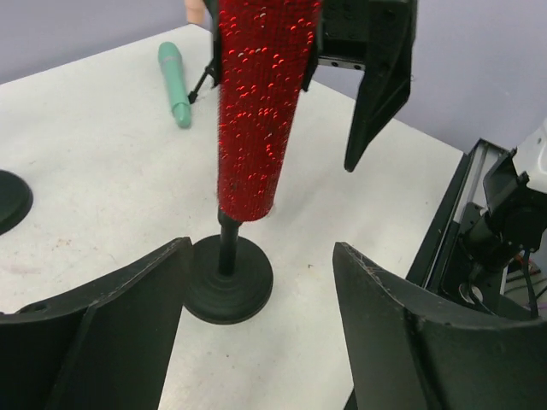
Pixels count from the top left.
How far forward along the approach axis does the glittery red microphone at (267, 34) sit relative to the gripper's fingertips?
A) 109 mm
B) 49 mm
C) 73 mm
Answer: B
